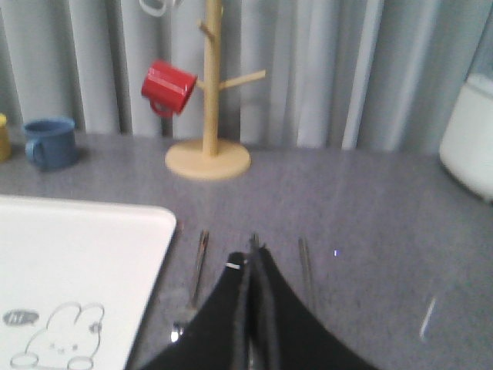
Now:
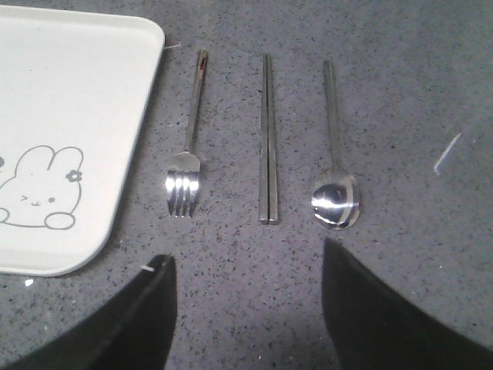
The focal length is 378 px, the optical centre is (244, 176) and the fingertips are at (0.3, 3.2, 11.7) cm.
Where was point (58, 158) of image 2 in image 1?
[84, 313]
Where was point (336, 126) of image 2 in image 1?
[311, 286]
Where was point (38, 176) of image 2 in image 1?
[65, 328]
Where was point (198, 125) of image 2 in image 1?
[199, 287]
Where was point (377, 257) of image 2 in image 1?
out of view
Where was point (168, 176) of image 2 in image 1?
[173, 327]
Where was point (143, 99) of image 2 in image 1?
[156, 266]
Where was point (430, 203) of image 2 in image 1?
[393, 349]
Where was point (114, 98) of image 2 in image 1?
[133, 266]
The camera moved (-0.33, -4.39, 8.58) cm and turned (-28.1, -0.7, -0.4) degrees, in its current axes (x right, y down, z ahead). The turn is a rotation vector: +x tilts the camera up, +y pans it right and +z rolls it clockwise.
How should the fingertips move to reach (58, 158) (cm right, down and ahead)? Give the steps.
In image 1: (84, 313)
Lens distortion: small
Corrected for the turn = (84, 313) rotated by (28.1, 0.7, 0.4) degrees = (97, 120)
Disparity in x = 97 - 58 = 39 px
Pixels from centre = 97 - 244 = -147 px
Depth = (focal length * move right - pixels from centre * move ahead) / disparity = (378 * (-0.33) - (-147) * 8.58) / 39 = (-124.74 - (-1261.26)) / 39 = 1136.52 / 39 = 29.1 cm
Right of the camera: about -14.1 cm
Down from the camera: about -1.3 cm
From the fingertips = (right, down, depth) - fingertips = (-14.1, -1.3, 29.1) - (0.3, 3.2, 11.7) = (-14.4, -4.5, 17.4) cm
If I closed now, would that point be between the fingertips? no
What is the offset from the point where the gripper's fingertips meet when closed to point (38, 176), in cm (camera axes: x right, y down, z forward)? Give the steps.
In image 1: (65, 328)
Lens distortion: small
Corrected for the turn = (65, 328) rotated by (28.1, 0.7, 0.4) degrees = (82, 134)
Disparity in x = 82 - 38 = 44 px
Pixels from centre = 82 - 244 = -162 px
Depth = (focal length * move right - pixels from centre * move ahead) / disparity = (378 * (-0.33) - (-162) * 8.58) / 44 = (-124.74 - (-1389.96)) / 44 = 1265.22 / 44 = 28.8 cm
Right of the camera: about -15.5 cm
Down from the camera: about 0.1 cm
From the fingertips = (right, down, depth) - fingertips = (-15.5, 0.1, 28.8) - (0.3, 3.2, 11.7) = (-15.8, -3.1, 17.1) cm
If I closed now, would that point be between the fingertips? no
